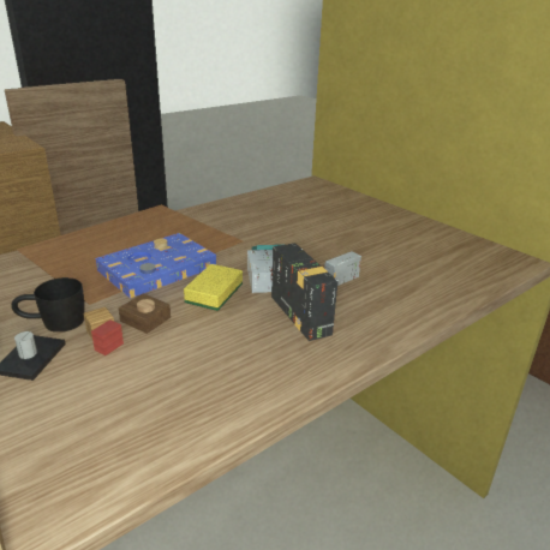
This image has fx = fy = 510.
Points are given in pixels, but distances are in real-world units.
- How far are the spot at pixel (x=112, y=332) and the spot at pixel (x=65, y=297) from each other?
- Around 6.1 inches.
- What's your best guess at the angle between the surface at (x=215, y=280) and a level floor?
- Around 0°.
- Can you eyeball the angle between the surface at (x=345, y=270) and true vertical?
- Around 0°.
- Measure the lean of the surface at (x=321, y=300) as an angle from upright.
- Around 0°.
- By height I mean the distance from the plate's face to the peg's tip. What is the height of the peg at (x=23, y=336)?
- Around 1.2 inches.
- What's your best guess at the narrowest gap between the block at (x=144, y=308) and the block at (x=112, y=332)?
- Around 1.6 inches.
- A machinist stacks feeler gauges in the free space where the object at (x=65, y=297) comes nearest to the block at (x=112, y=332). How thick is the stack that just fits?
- Around 2.6 inches.
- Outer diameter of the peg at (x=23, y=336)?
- Around 1.0 inches.
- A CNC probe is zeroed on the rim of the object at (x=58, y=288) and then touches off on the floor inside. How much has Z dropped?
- Around 2.3 inches.
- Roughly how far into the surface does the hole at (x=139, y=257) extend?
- Around 0.3 inches.
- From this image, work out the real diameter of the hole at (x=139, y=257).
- Around 1.8 inches.
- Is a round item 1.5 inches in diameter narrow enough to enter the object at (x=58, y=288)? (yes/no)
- Yes.
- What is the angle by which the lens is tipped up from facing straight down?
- Around 61°.
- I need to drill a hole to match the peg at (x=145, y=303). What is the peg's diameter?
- Around 1.1 inches.
